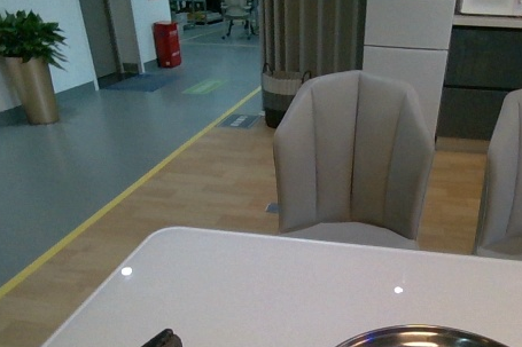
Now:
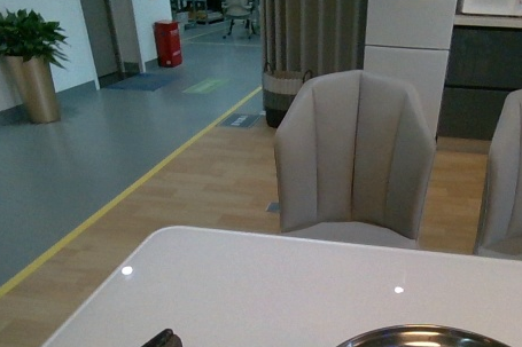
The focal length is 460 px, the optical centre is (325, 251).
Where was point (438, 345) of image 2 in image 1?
[436, 345]
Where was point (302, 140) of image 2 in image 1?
[301, 140]
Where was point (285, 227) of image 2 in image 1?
[284, 227]
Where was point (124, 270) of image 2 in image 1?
[123, 271]
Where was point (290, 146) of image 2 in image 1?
[289, 146]
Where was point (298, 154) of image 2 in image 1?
[297, 154]
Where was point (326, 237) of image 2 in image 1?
[325, 237]
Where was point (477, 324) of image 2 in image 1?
[476, 324]
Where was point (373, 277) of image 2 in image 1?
[372, 278]
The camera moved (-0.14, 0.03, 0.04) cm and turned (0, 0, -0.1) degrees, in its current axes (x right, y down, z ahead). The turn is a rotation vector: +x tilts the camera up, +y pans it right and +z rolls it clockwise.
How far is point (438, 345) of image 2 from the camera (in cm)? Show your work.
Match in image 1: (436, 345)
Lens distortion: small
Without the rotation = (436, 345) rotated by (0, 0, 0.1) degrees = (436, 345)
Parallax in x = 436 - 438 = -2 px, too small to triangulate
Depth by eye ~ 41.1 cm
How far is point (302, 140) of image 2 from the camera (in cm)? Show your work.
Match in image 1: (301, 140)
Lens distortion: small
Without the rotation = (301, 140) rotated by (0, 0, 0.1) degrees = (301, 140)
Parallax in x = 301 - 302 = -1 px, too small to triangulate
Depth by eye ~ 139.2 cm
